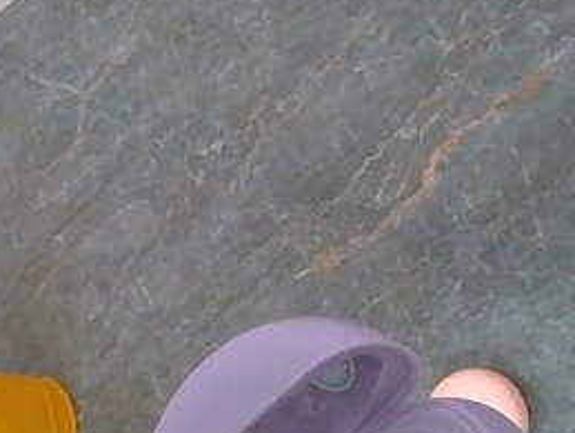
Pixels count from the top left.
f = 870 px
If you measured straight from the point at (511, 74) to the point at (467, 160) with a ruler, what would you get? No need to be exact. 5 centimetres
How much depth separates the point at (325, 343) from the point at (140, 109)? No need to be exact. 53 centimetres
Tell me how far it is between the point at (254, 396) and the point at (140, 109). No need to be exact. 55 centimetres
In terms of distance from the camera, does the point at (467, 160) exceed the point at (254, 396)? Answer yes or no. yes
Between the point at (511, 74) and the point at (394, 343), which is further from where the shot was taken? the point at (511, 74)
Estimate depth: the point at (429, 340). No need to be exact. 43 centimetres
